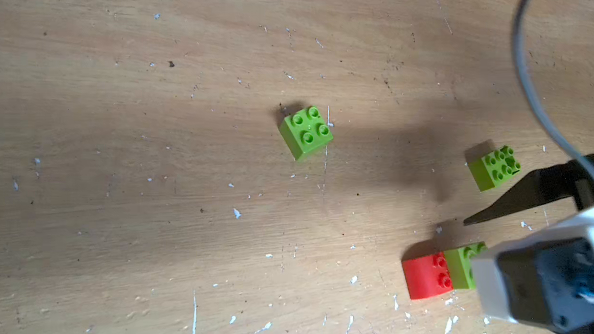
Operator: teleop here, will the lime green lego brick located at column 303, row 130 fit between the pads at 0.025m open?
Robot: Nope.
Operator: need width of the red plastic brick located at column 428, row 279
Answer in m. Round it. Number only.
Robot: 0.04
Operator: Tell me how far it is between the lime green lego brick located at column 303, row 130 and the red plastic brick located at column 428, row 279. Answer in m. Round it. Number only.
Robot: 0.16
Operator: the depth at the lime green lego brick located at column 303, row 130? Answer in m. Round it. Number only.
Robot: 0.26
